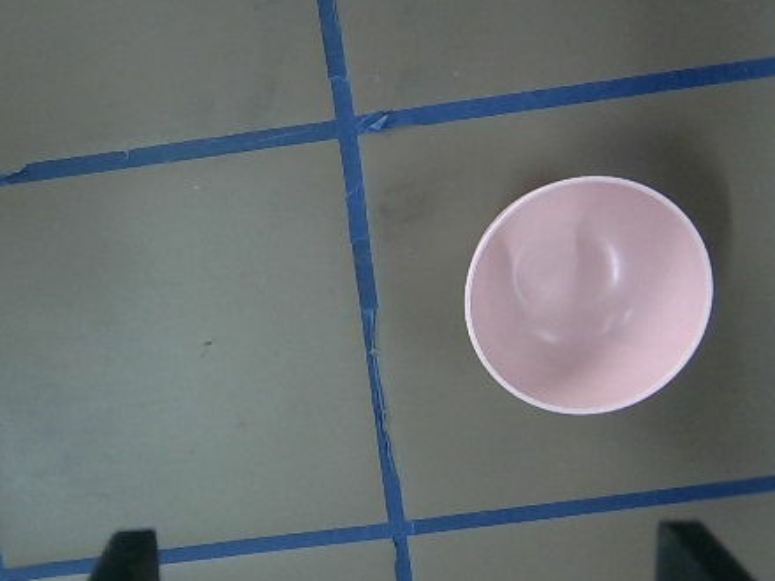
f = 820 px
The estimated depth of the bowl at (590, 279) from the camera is 44 cm.
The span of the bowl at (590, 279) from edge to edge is 12 cm.
